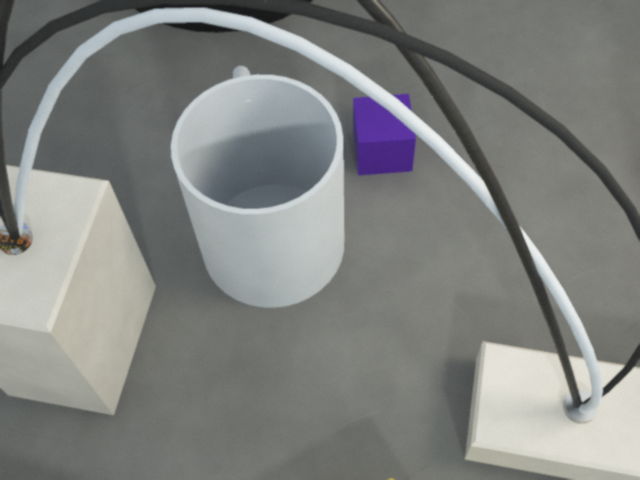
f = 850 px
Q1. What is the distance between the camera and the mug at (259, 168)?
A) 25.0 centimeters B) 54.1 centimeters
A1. B)

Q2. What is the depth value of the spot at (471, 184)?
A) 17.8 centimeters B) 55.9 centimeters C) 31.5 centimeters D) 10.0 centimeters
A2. C)

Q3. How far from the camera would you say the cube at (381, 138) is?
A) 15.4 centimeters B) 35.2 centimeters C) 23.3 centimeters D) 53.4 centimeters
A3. D)

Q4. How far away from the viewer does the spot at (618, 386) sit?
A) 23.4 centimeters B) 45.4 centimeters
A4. B)

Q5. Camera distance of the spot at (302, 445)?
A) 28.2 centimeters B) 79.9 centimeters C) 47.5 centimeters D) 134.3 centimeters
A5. C)

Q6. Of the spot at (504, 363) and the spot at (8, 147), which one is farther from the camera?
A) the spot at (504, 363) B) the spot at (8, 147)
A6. B)

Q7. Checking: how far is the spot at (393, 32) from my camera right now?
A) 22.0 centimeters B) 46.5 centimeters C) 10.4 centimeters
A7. A)

